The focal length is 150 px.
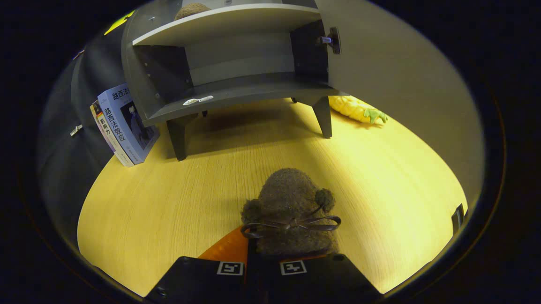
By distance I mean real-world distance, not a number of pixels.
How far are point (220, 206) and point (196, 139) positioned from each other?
26.6 cm

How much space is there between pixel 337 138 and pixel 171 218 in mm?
391

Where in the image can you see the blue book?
[128, 124]

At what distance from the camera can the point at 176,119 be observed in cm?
29.1

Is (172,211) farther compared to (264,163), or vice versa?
(264,163)

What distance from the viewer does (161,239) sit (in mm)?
160

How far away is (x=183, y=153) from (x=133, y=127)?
0.201 meters

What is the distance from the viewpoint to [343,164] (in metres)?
0.273

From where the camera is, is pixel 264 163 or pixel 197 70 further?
pixel 197 70

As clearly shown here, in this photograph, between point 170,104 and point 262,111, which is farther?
point 262,111

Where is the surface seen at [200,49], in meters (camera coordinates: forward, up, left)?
(0.360, 0.398, 0.222)

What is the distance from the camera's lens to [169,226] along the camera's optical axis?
0.600 ft

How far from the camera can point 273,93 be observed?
0.818 feet

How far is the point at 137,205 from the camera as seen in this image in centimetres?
21.5

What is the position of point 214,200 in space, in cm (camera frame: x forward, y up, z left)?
(23.0, -9.1, 9.2)

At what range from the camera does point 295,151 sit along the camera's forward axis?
317 mm

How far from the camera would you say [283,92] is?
249 millimetres

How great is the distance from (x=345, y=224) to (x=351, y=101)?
35.2 cm
